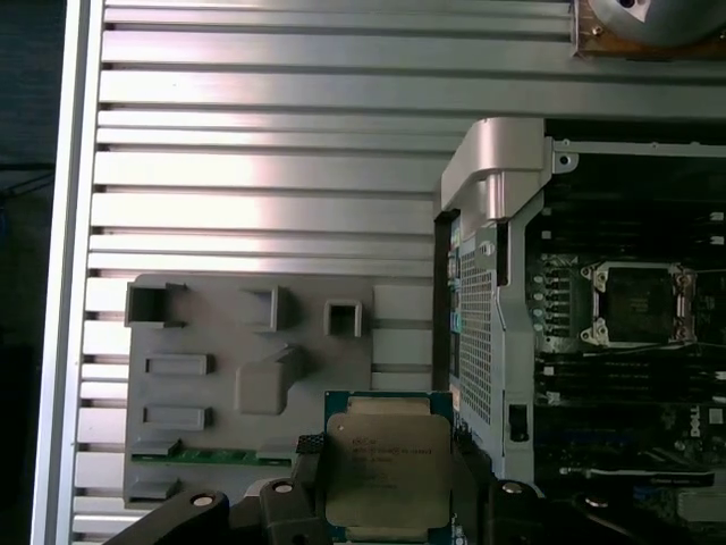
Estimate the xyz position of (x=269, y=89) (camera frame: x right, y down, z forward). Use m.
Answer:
(-0.087, -0.179, 0.427)

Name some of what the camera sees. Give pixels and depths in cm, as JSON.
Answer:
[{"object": "grey fixture plate", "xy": [251, 375], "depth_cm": 26.6}, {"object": "cpu", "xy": [389, 472], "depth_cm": 15.1}]

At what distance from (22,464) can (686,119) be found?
1602 mm

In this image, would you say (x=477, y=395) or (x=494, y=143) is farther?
(x=477, y=395)

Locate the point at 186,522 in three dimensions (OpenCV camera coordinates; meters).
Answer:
(-0.036, 0.051, 0.093)

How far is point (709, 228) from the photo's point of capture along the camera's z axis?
0.386m

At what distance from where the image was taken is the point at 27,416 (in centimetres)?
122.2

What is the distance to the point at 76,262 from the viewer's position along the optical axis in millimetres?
417

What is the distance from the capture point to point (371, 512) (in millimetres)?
150

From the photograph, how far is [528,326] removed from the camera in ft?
0.801

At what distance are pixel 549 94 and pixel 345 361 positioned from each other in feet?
1.040

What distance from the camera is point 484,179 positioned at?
26.4cm

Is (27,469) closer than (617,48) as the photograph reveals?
No

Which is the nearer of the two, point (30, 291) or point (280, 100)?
point (280, 100)

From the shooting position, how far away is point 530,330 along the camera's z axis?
0.242 metres

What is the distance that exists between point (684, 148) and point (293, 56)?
33.6cm

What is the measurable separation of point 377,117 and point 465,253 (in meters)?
0.170

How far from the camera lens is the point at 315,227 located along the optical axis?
0.419 metres
